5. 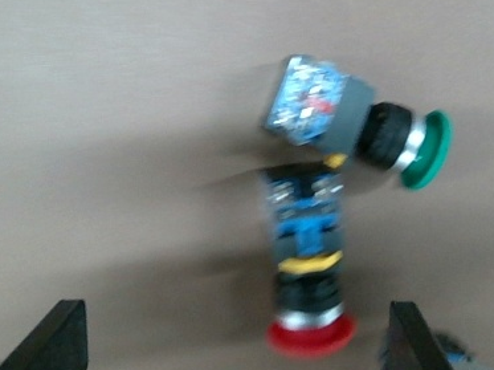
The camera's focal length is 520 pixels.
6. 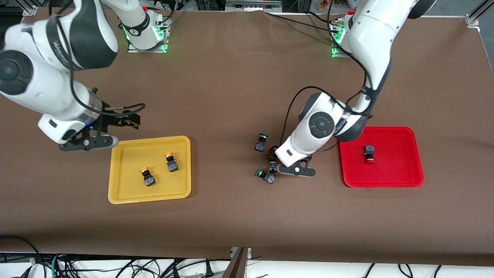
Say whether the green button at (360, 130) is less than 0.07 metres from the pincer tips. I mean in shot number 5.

No

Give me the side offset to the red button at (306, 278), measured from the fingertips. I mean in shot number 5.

0.025 metres to the right

